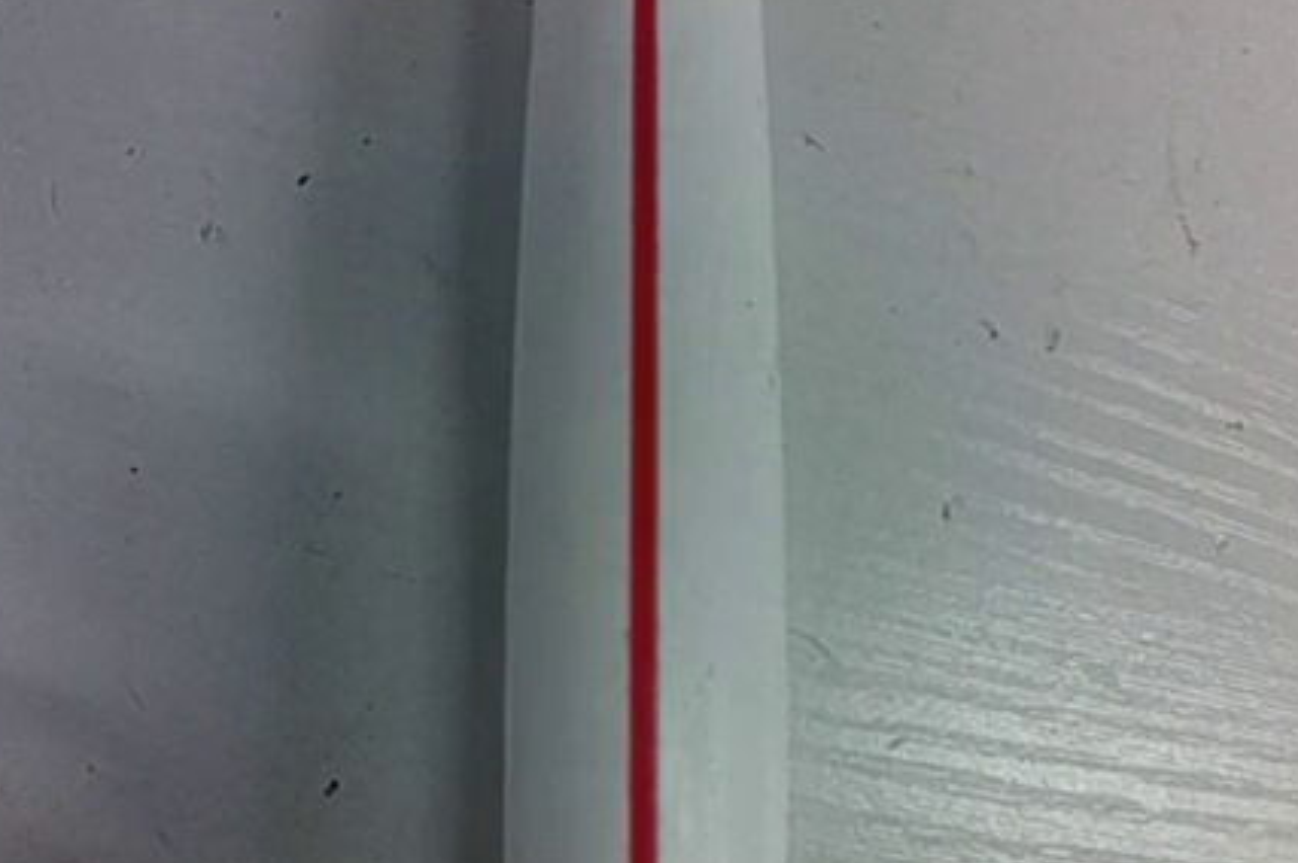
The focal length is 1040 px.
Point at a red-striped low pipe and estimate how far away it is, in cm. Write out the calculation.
Location: (645, 499)
Opposite edges: (515, 467), (779, 467)
Span in the image = 779 - 515 = 264 px
True span ~ 2.7 cm
Depth = focal length * true span / span in the image = 1040 * 2.7 / 264 = 10.6 cm
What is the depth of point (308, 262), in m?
0.11
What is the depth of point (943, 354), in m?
0.11
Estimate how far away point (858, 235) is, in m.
0.11
